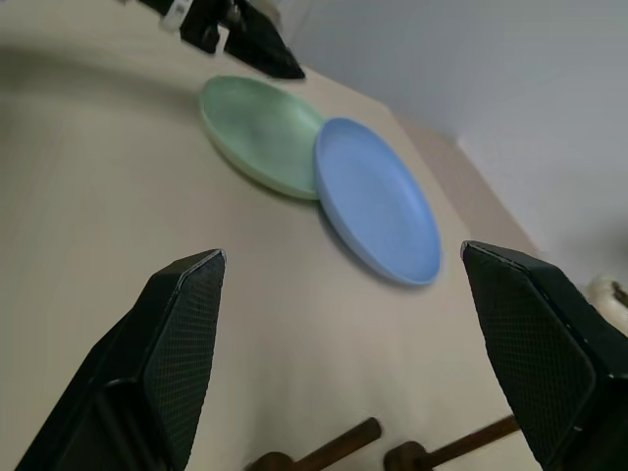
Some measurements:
Operator: Please determine how far apart the surface at <202, 352> and the surface at <516, 289> are. Answer in centimeters. Digits only.
Robot: 6.6
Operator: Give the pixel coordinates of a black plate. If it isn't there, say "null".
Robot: null
Operator: What's the as-the-crow-flies distance from the green plate seen at <261, 132> to the surface at <233, 19>, in centimeters? Digits only. If it isn't there, say "null".
Robot: 12.7
